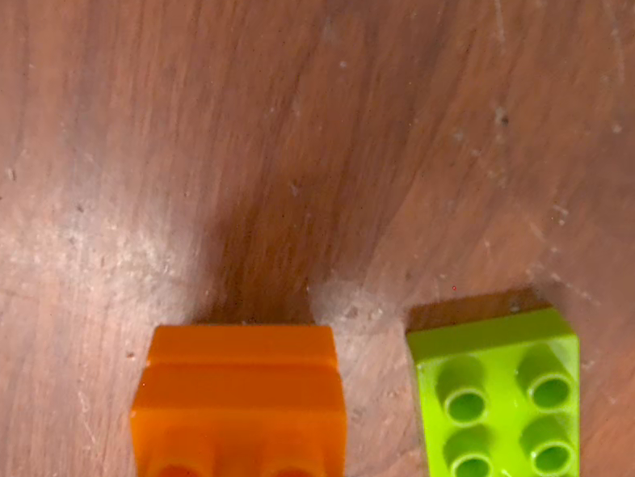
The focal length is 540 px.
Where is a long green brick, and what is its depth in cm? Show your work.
Location: (498, 367)
Edges: (428, 466), (578, 443)
Apparent span = sqrt((578 - 428)^2 + (466 - 443)^2) = 152 px
True span ≈ 3.0 cm
Depth = focal length * true span / apparent span = 540 * 3.0 / 152 = 10.7 cm
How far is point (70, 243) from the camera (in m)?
0.113
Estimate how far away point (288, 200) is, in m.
0.108
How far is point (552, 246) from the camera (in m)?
0.109
